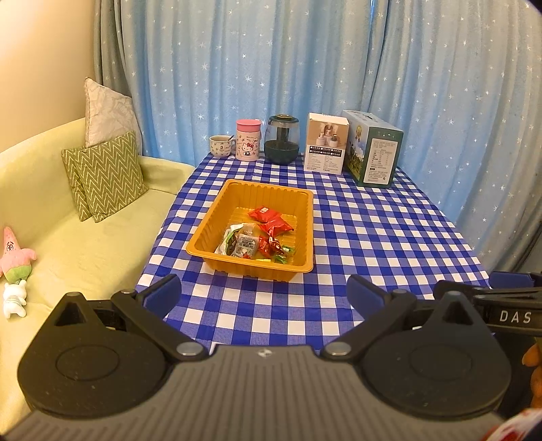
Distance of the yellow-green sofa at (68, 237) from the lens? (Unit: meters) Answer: 0.945 meters
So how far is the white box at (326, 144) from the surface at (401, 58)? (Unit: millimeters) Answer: 512 millimeters
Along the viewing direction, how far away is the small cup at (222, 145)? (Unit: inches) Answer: 35.0 inches
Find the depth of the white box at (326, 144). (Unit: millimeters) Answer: 807 millimeters
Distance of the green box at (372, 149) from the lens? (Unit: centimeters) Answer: 71.8 centimeters
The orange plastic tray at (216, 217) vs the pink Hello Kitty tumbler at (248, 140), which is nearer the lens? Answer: the orange plastic tray
